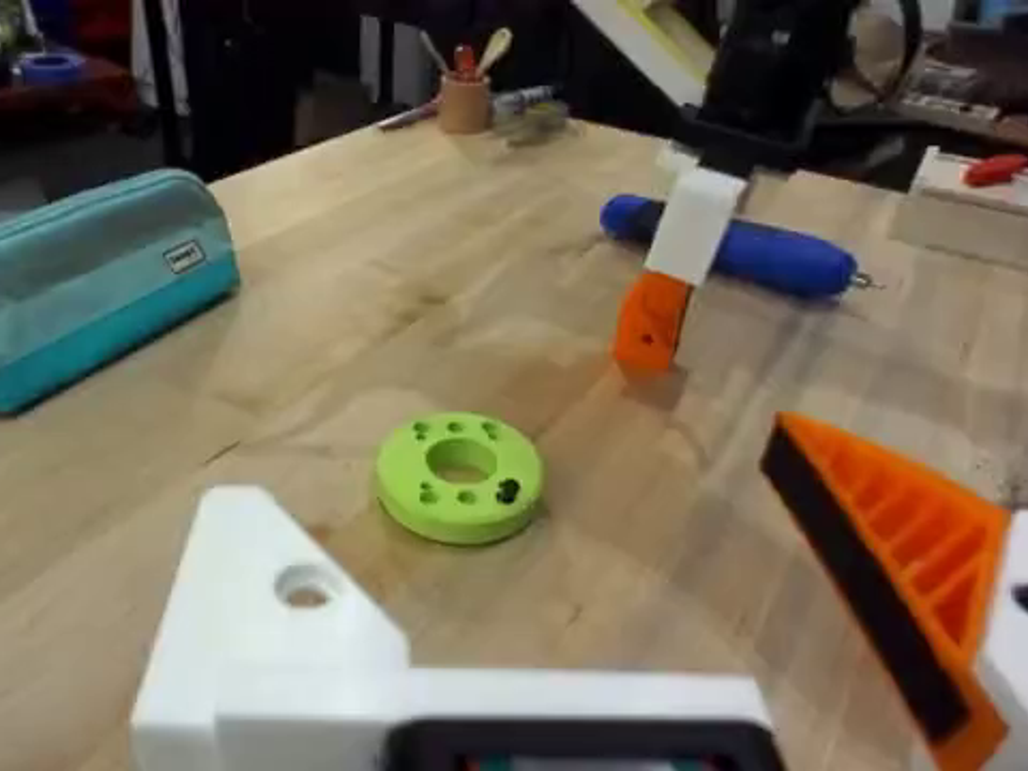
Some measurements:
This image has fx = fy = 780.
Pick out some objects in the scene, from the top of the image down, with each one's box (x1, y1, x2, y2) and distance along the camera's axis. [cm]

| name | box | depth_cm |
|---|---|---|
| blue tape roll | [19, 51, 86, 86] | 149.9 |
| brown cup | [437, 75, 490, 135] | 92.7 |
| blue electric screwdriver | [600, 195, 876, 300] | 61.7 |
| green round disc | [375, 413, 544, 546] | 43.3 |

